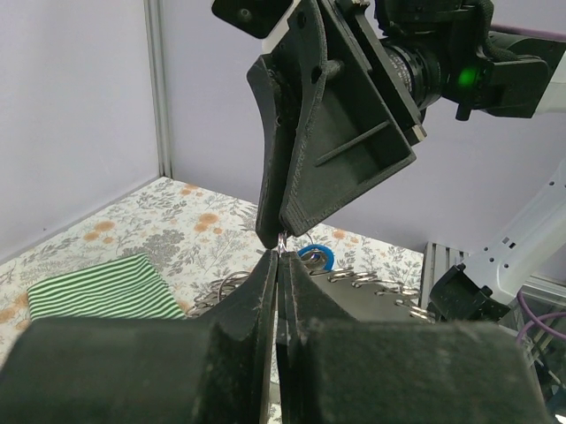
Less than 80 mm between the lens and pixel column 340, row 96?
Nope
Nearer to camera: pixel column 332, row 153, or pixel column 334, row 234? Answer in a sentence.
Of pixel column 332, row 153 and pixel column 334, row 234, the one in front from the camera's view is pixel column 332, row 153.
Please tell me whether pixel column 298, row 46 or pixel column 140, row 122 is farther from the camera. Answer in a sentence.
Of the two, pixel column 298, row 46 and pixel column 140, row 122, the farther is pixel column 140, row 122.
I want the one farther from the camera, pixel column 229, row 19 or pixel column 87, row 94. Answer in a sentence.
Of pixel column 229, row 19 and pixel column 87, row 94, the more remote from the camera is pixel column 87, row 94.
